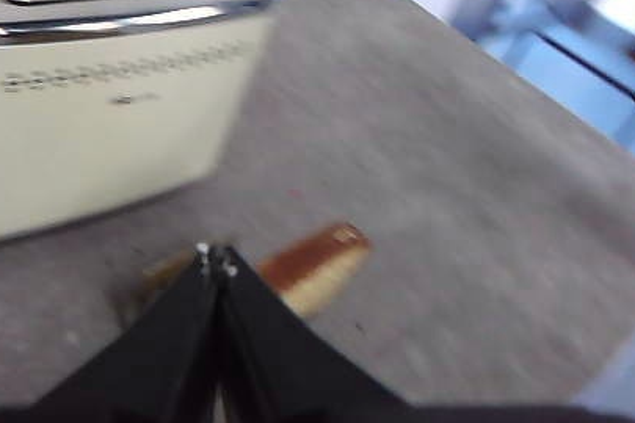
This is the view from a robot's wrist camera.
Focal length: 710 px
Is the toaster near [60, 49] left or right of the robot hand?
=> Looks like left.
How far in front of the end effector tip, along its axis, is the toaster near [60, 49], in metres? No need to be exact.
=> The toaster near [60, 49] is 0.24 metres ahead.
